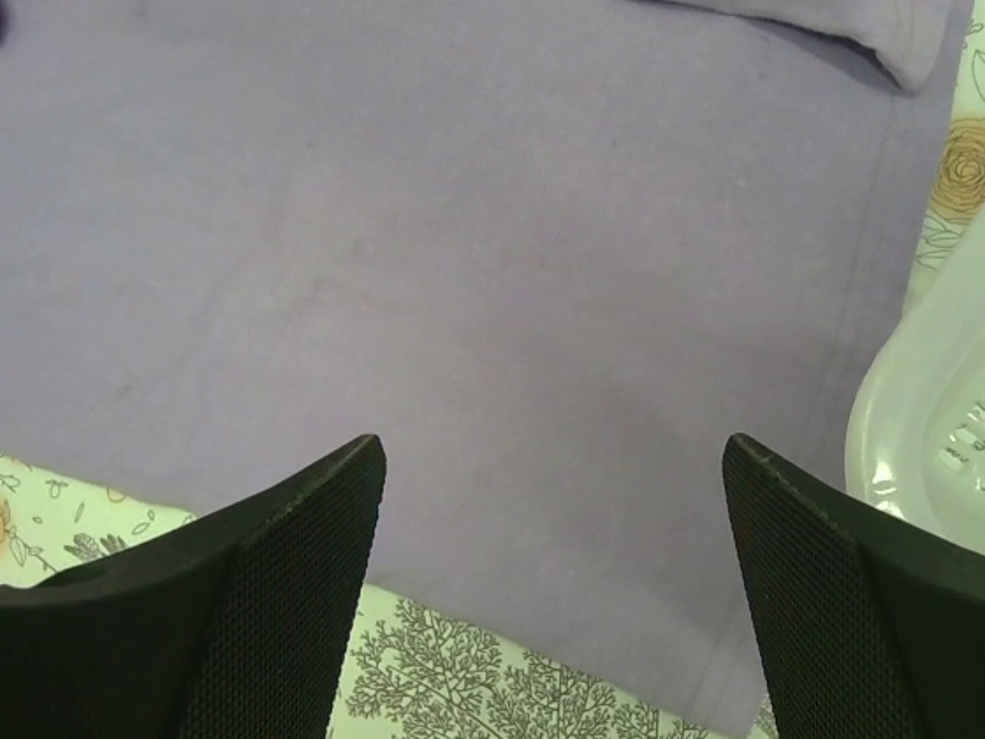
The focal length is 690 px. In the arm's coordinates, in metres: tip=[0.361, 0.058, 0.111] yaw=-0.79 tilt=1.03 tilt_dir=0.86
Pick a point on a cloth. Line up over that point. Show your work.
Cloth: at (554, 238)
Going straight down, the gripper lands at: (594, 457)
Error right in the image ≈ -0.014 m
Error up in the image ≈ 0.080 m
Image right, in the arm's axes = (cos(yaw), sin(yaw)) = (cos(-0.79), sin(-0.79)) = (0.704, -0.710)
Image up, in the arm's axes = (-sin(yaw), cos(yaw)) = (0.710, 0.704)
Move = error right * image right + error up * image up = -0.014 * (0.704, -0.710) + 0.080 * (0.710, 0.704) = (0.047, 0.066) m
Goal = tip + move = (0.361, 0.058) + (0.047, 0.066) = (0.408, 0.124) m
Length of the move = sqrt(0.047^2 + 0.066^2) = 0.081 m
Lined up already (within 0.02 m)? 0.081 >= 0.02, so no
